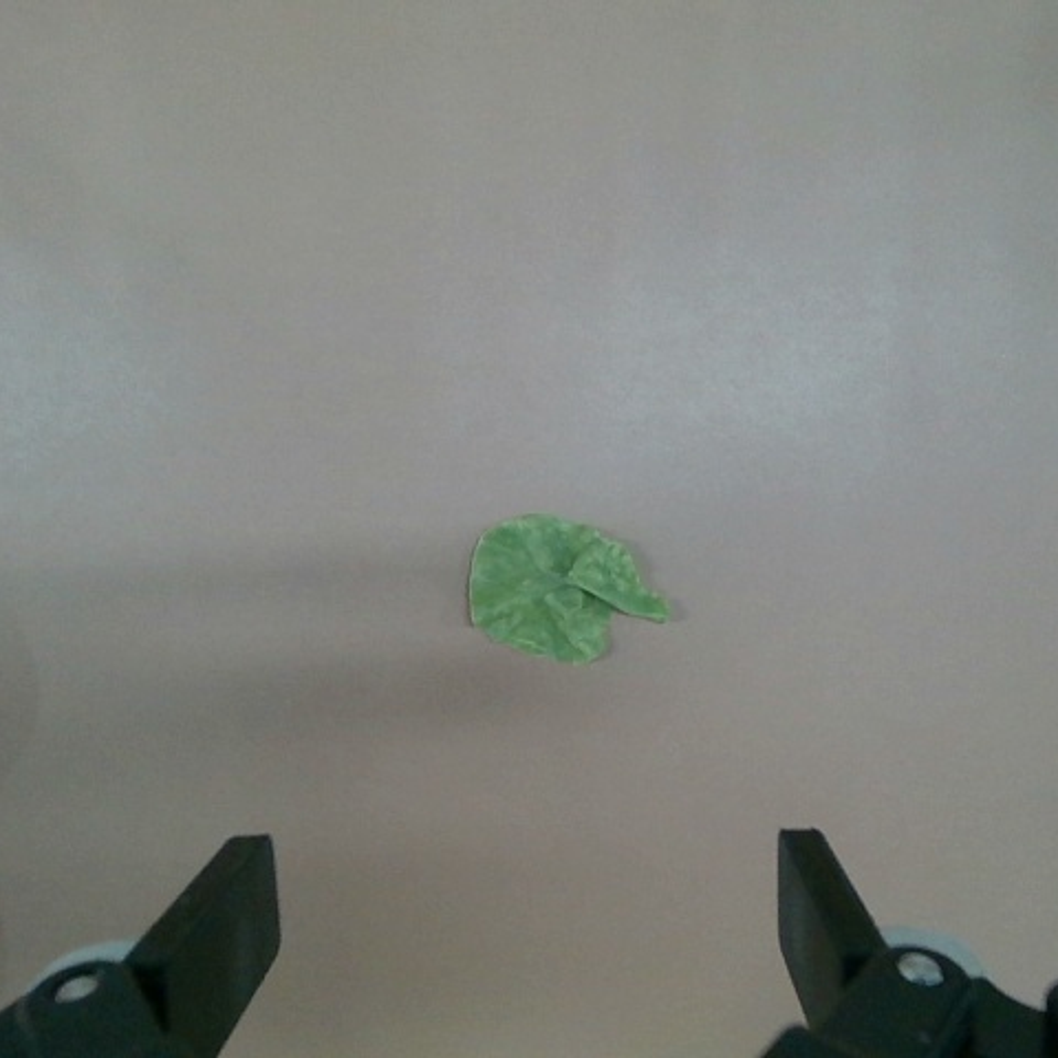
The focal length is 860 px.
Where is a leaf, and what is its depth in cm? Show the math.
Pixel: (549, 583)
Endpoints: (472, 566), (666, 619)
Apparent span = sqrt((666 - 472)^2 + (619 - 566)^2) = 201 px
Physical span ≈ 14.4 cm
Distance = focal length * physical span / apparent span = 860 * 14.4 / 201 = 61.6 cm
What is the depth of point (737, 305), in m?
0.59
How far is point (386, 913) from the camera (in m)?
0.65
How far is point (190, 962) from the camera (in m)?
0.12
